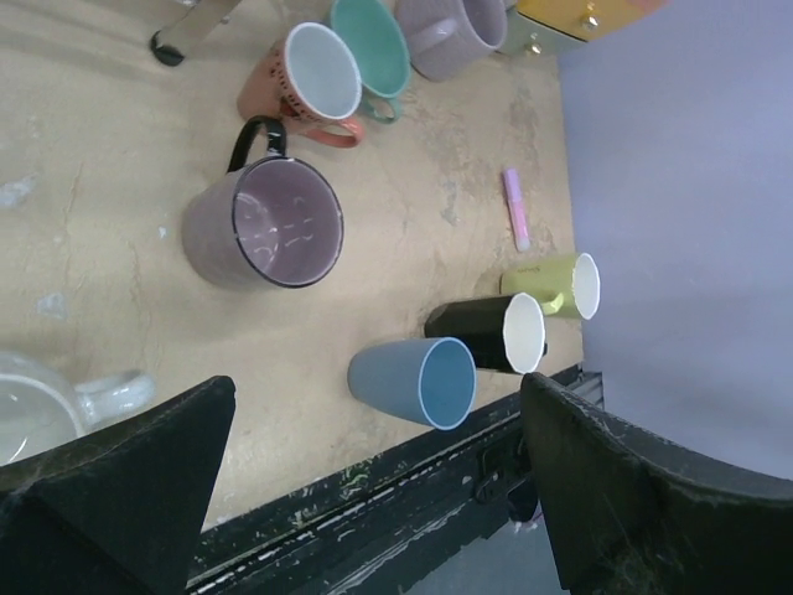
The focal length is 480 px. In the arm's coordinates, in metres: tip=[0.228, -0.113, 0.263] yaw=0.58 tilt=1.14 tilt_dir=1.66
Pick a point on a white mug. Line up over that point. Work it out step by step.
White mug: pixel (70, 409)
Where the gripper would land: (116, 361)
Error right in the image ≈ -0.044 m
Error up in the image ≈ -0.019 m
Image right, in the arm's axes = (cos(yaw), sin(yaw)) = (cos(0.58), sin(0.58)) = (0.836, 0.548)
Image up, in the arm's axes = (-sin(yaw), cos(yaw)) = (-0.548, 0.836)
Move = error right * image right + error up * image up = -0.044 * (0.836, 0.548) + (-0.019) * (-0.548, 0.836) = (-0.026, -0.040) m
Target = tip + move = (0.228, -0.113) + (-0.026, -0.040) = (0.202, -0.153) m
Distance to move = sqrt((-0.026)^2 + (-0.040)^2) = 0.048 m
Lined up to begin with (within 0.02 m)? 0.048 >= 0.02, so no
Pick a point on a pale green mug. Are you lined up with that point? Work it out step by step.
Pale green mug: pixel (364, 24)
Where the gripper would land: (116, 361)
Error right in the image ≈ 0.177 m
Error up in the image ≈ 0.312 m
Image right, in the arm's axes = (cos(yaw), sin(yaw)) = (cos(0.58), sin(0.58)) = (0.836, 0.548)
Image up, in the arm's axes = (-sin(yaw), cos(yaw)) = (-0.548, 0.836)
Move = error right * image right + error up * image up = 0.177 * (0.836, 0.548) + 0.312 * (-0.548, 0.836) = (-0.023, 0.358) m
Target = tip + move = (0.228, -0.113) + (-0.023, 0.358) = (0.205, 0.245) m
Distance to move = sqrt((-0.023)^2 + 0.358^2) = 0.359 m
Lined up (within 0.02 m)? 0.359 >= 0.02, so no
